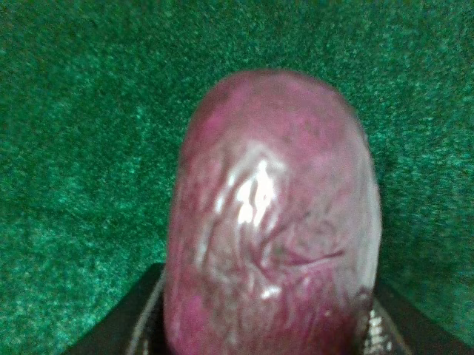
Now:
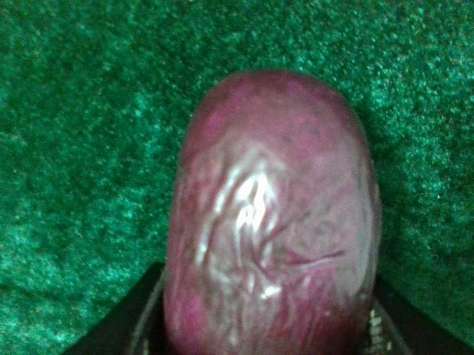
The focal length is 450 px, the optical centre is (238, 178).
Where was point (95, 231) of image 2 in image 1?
[113, 181]
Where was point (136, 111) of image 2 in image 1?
[137, 117]
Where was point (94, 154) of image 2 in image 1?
[114, 138]
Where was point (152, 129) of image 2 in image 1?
[145, 125]
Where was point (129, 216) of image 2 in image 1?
[132, 172]
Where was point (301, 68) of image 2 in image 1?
hidden
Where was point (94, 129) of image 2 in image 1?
[115, 125]
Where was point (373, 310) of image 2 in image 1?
moved
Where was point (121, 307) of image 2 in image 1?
on the gripper
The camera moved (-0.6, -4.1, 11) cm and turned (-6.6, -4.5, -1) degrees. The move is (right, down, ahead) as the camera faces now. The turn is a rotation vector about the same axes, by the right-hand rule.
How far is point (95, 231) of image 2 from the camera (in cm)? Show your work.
In image 1: (113, 181)
Lens distortion: small
With the camera's turn undone = (113, 181) rotated by (6.6, 4.5, 1) degrees = (150, 128)
Parallax in y = 128 - 231 = -103 px
Pixels from centre = 128 - 178 = -50 px
Depth = (focal length * move down - pixels from centre * move ahead) / parallax = (450 * (-4.1) - (-50) * 11) / (-103) = (-1845 - (-550)) / (-103) = -1295 / (-103) = 12.6 cm
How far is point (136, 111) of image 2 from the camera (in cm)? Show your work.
In image 1: (137, 117)
Lens distortion: small
With the camera's turn undone = (137, 117) rotated by (6.6, 4.5, 1) degrees = (173, 63)
Parallax in y = 63 - 111 = -48 px
Pixels from centre = 63 - 178 = -115 px
Depth = (focal length * move down - pixels from centre * move ahead) / parallax = (450 * (-4.1) - (-115) * 11) / (-48) = (-1845 - (-1265)) / (-48) = -580 / (-48) = 12.1 cm
